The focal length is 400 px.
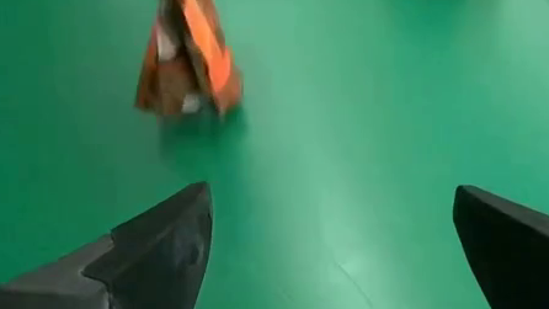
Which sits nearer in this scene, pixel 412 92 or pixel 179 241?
pixel 179 241

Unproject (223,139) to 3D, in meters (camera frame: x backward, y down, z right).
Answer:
(-0.279, -0.010, -0.035)

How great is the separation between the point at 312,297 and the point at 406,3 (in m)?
0.26

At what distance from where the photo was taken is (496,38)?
12.54 inches

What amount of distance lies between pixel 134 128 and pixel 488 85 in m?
0.27

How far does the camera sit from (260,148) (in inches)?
10.82

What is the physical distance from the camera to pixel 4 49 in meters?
0.32

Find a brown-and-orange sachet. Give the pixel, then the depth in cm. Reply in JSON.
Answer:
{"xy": [182, 68], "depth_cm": 23.7}

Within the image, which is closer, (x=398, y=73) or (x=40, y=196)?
(x=40, y=196)

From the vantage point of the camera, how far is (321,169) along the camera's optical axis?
0.873ft

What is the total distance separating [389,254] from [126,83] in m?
0.22

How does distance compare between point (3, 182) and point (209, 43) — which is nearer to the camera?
point (209, 43)

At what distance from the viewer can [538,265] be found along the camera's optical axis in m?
0.07

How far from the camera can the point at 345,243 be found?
0.795ft

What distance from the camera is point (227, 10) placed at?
34.0cm

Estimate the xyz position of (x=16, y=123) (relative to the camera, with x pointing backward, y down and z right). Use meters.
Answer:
(-0.288, -0.022, -0.180)

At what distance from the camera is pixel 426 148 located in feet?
0.89

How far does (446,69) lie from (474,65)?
25mm
